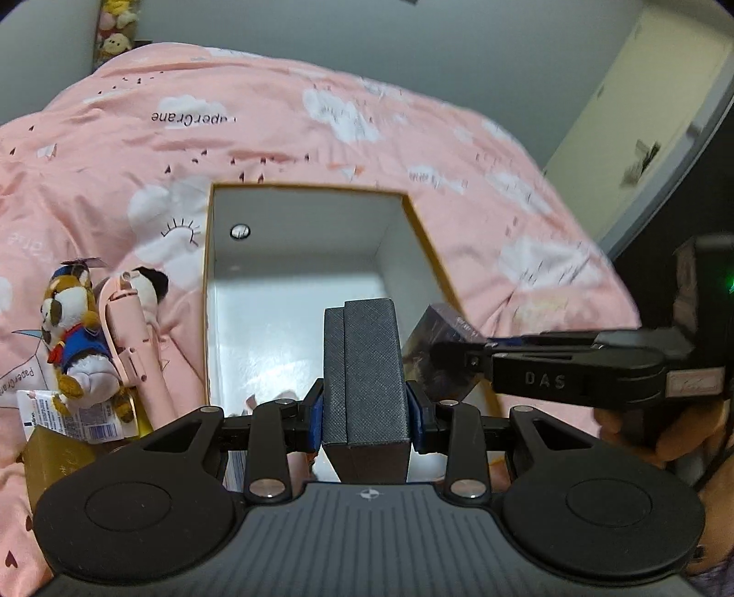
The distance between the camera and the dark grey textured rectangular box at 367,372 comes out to 13.4 centimeters.
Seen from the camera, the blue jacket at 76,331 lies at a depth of 19.5 centimeters.
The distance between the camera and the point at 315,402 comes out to 11.8 centimeters.
